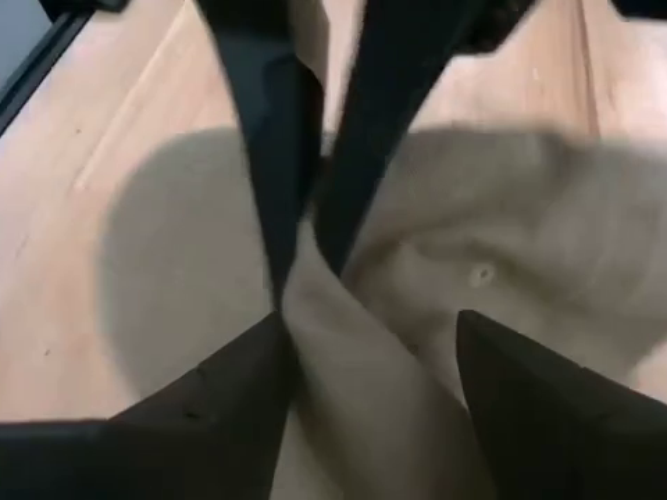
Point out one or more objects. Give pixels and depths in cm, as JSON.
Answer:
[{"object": "raised hat cloth", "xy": [355, 403], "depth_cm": 9.3}]

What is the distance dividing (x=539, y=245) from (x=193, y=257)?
156mm

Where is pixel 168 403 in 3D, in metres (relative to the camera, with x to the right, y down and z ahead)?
(-0.022, 0.021, 0.061)

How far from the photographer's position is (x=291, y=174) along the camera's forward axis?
3.64 inches

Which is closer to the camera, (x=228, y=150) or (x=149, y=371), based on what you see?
(x=149, y=371)

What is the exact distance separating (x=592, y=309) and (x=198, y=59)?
0.846 feet

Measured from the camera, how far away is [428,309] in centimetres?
18.2

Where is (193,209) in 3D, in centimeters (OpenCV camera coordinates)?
(-6.9, -2.0, 22.6)

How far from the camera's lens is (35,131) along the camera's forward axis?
0.252m

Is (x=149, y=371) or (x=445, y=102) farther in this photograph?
(x=445, y=102)

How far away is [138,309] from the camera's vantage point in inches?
7.86

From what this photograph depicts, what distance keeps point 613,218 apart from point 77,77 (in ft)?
1.004

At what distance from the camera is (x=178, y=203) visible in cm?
22.8

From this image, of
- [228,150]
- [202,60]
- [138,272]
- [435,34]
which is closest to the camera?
[435,34]

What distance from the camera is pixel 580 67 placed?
0.279 meters

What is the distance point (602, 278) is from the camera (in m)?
0.188

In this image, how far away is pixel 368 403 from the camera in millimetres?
93

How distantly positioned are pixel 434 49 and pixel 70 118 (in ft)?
0.809
